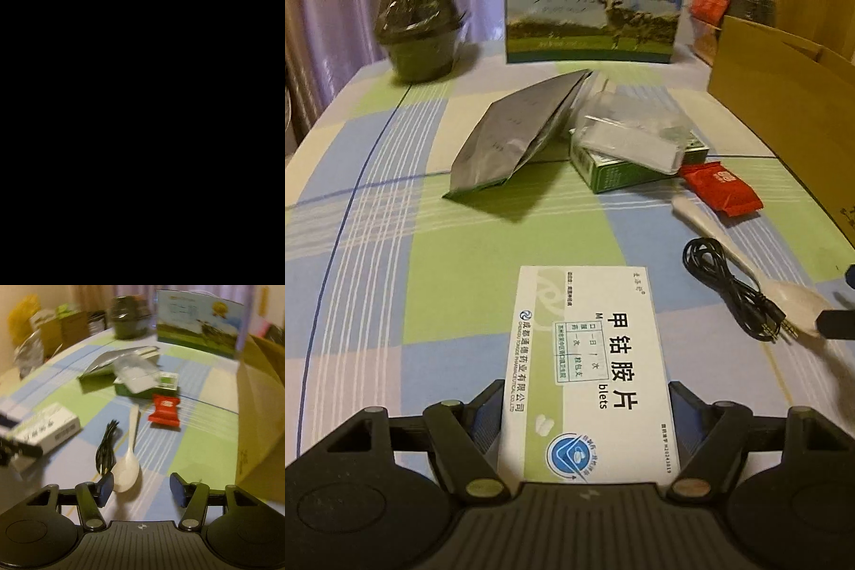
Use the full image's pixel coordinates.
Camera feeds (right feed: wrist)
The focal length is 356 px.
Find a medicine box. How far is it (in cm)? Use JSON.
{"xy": [587, 373], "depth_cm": 14.5}
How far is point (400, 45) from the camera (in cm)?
32.0
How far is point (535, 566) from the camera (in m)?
0.04
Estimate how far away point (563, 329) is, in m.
0.16
